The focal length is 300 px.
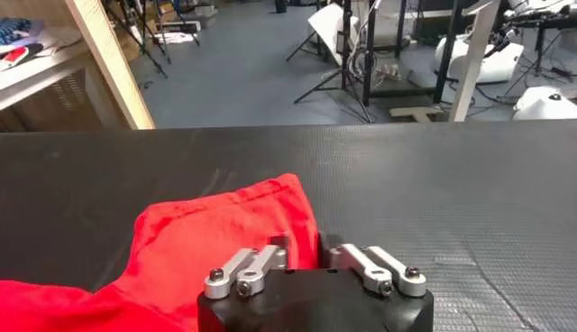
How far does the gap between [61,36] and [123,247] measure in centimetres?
91.4

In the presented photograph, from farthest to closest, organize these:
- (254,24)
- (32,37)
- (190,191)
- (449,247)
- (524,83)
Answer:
(254,24) > (524,83) > (32,37) > (190,191) > (449,247)

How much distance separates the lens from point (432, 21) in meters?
3.05

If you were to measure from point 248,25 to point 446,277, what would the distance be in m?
4.81

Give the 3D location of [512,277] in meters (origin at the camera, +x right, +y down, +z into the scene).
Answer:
(0.144, 0.069, 0.191)

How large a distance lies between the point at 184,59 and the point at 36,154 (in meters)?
3.32

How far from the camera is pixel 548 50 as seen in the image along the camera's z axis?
2513mm

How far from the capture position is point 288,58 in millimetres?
3012

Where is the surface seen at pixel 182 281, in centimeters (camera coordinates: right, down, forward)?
(-8.3, 8.5, 22.7)

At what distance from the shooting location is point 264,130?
359 millimetres

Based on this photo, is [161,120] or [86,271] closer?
[86,271]

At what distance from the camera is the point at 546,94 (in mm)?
1426

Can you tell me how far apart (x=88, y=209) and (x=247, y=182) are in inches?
5.90

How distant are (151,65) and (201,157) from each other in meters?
3.38

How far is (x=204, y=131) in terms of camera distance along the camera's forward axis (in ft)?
1.21

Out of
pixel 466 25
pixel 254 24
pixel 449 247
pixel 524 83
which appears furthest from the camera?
pixel 254 24

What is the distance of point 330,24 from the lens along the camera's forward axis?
2.75 metres

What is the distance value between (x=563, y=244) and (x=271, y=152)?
251 mm

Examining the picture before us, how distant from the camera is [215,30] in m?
4.26

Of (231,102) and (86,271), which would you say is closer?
(86,271)

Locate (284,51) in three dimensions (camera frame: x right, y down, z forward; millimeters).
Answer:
(-70, -1300, 3242)

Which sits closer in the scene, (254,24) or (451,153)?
(451,153)

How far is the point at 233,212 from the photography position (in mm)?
253
